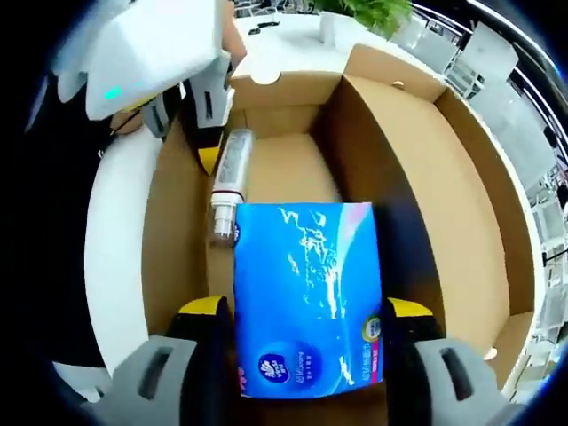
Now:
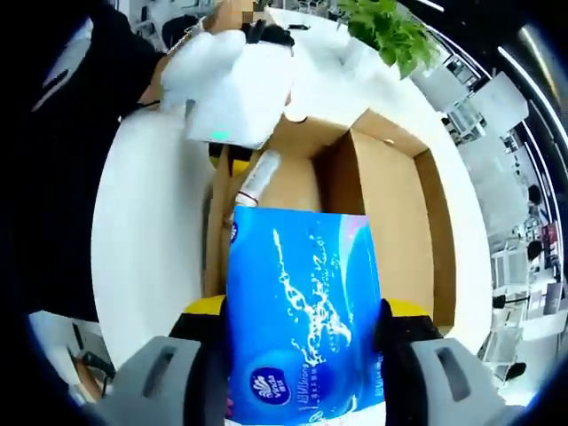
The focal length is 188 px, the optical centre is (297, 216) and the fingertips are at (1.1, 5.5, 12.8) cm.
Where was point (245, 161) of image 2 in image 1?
[212, 148]
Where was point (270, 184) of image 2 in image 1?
[250, 169]
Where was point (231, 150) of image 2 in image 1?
[190, 139]
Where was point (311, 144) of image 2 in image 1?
[301, 109]
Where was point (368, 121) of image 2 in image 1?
[363, 59]
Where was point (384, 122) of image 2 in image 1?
[383, 56]
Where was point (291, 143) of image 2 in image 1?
[272, 115]
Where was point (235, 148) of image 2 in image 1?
[194, 135]
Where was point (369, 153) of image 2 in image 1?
[378, 95]
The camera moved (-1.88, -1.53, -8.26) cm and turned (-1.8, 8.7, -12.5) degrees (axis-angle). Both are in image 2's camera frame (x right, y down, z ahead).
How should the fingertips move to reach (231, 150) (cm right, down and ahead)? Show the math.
In image 1: (190, 139)
Lens distortion: too large to triangulate
Depth ≈ 20.8 cm
Right of the camera ≈ -8.0 cm
Down from the camera ≈ -8.0 cm
From the fingertips = (right, down, depth) - fingertips = (-8.0, -8.0, 20.8) - (1.1, 5.5, 12.8) = (-9.1, -13.5, 8.0) cm
Between the fingers? no
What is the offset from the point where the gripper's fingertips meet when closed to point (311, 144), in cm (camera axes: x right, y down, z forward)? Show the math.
In image 1: (301, 109)
Lens distortion: too large to triangulate
Depth ≈ 25.8 cm
Right of the camera ≈ 2.1 cm
Down from the camera ≈ -10.5 cm
From the fingertips = (right, down, depth) - fingertips = (2.1, -10.5, 25.8) - (1.1, 5.5, 12.8) = (1.0, -16.0, 13.0) cm
Between the fingers? no
